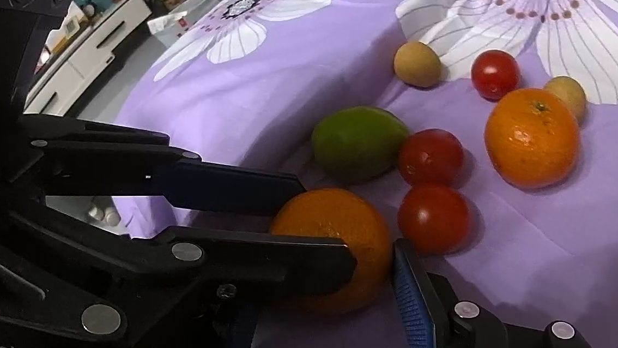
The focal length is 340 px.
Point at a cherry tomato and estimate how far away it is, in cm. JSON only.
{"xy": [433, 213], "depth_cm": 11.8}
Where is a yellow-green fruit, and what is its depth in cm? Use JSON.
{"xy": [418, 67], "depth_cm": 17.7}
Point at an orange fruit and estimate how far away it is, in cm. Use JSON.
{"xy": [529, 133], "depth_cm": 11.0}
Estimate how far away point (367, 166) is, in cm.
14.6
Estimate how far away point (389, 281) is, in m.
0.124
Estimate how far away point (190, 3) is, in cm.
84.8
